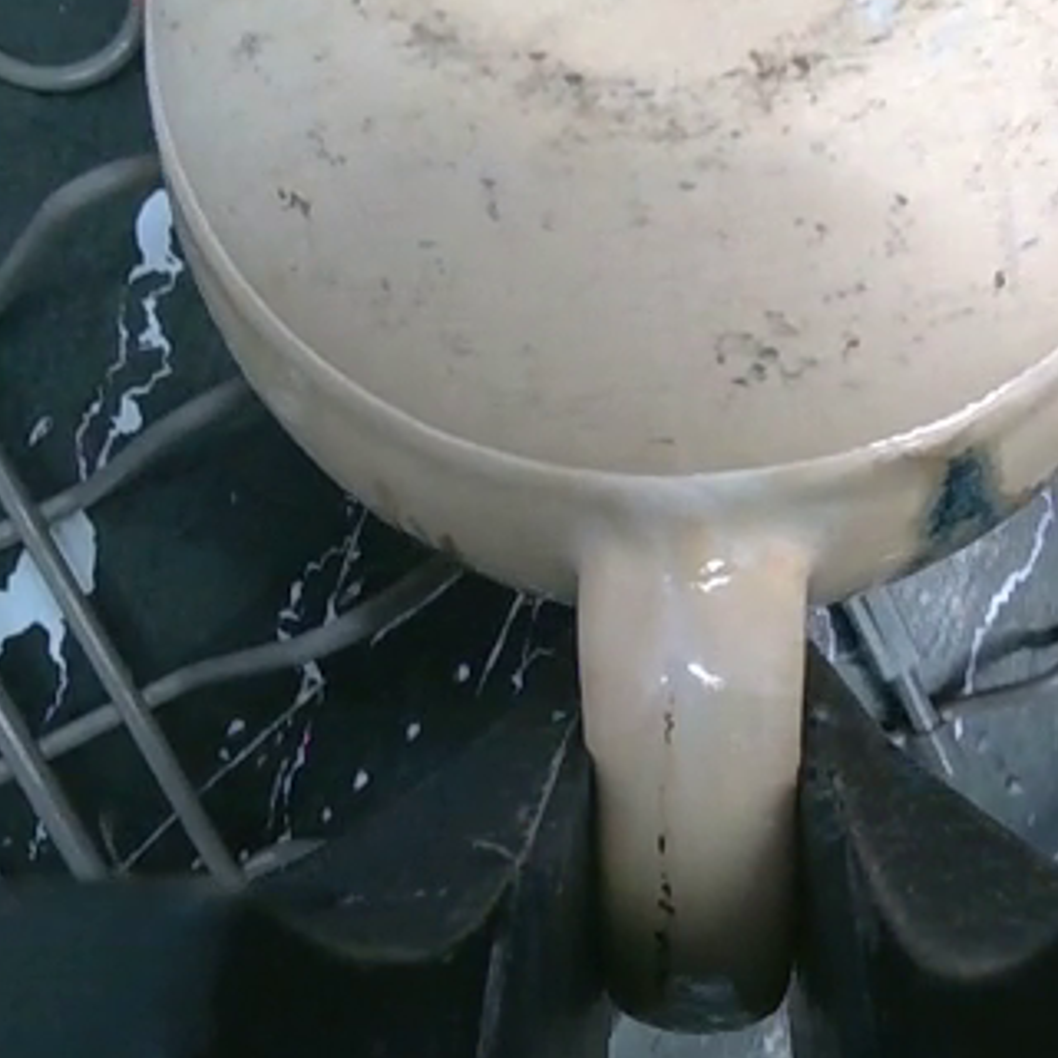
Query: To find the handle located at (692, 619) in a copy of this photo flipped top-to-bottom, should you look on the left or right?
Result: right
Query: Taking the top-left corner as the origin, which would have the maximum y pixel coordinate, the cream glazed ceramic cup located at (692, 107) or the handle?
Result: the handle
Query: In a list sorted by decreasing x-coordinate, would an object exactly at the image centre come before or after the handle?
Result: after
